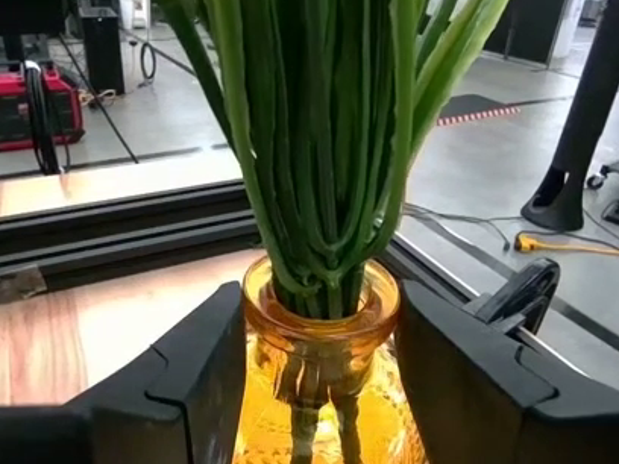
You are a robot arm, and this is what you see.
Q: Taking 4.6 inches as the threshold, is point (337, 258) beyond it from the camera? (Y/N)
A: N.
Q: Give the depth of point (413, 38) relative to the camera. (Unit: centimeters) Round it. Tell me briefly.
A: In this image, the depth of point (413, 38) is roughly 7 centimeters.
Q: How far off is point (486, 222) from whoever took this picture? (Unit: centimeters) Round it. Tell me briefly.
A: The range from the camera to point (486, 222) is 249 centimeters.
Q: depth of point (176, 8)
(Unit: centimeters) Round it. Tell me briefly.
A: Point (176, 8) has a depth from the camera of 7 centimeters.
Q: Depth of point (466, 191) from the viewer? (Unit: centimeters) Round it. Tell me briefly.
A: The depth of point (466, 191) is 278 centimeters.
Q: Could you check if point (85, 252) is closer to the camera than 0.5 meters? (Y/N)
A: Y.
